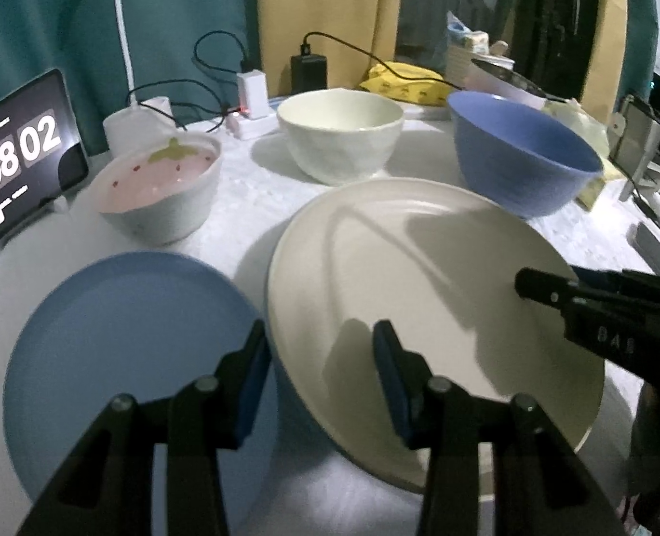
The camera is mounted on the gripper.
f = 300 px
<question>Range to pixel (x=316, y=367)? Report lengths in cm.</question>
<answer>11.6 cm, roughly.</answer>
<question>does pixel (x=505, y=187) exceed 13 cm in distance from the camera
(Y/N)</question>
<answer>Y</answer>
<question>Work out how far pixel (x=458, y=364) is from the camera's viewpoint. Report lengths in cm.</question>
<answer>Around 13.5 cm.</answer>
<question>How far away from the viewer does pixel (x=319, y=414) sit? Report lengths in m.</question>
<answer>0.086 m from the camera.</answer>
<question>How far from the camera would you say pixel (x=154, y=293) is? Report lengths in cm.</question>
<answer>Depth: 16.8 cm.</answer>
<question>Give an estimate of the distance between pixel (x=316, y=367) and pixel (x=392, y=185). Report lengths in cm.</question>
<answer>Close to 13.1 cm.</answer>
